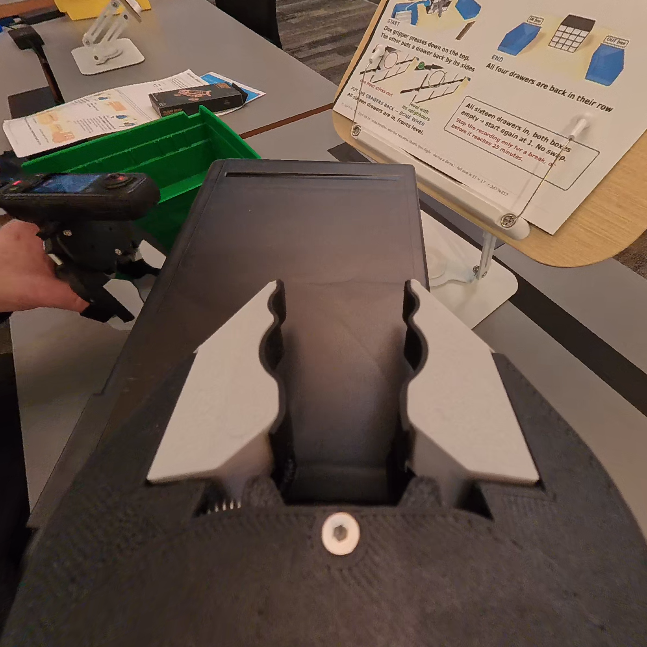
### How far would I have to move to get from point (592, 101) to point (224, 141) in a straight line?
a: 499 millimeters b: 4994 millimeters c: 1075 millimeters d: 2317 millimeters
a

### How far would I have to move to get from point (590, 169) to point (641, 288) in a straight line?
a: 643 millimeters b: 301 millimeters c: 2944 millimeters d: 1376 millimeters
b

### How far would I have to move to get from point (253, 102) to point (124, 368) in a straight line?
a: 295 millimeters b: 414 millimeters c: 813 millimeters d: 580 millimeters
c

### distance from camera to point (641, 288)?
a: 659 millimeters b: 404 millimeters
b

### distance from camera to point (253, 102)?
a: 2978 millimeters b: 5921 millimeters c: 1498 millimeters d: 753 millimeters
d

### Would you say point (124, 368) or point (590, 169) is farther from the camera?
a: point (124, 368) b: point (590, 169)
b

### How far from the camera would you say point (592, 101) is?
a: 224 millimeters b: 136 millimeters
a

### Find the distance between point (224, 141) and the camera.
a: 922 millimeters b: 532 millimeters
b

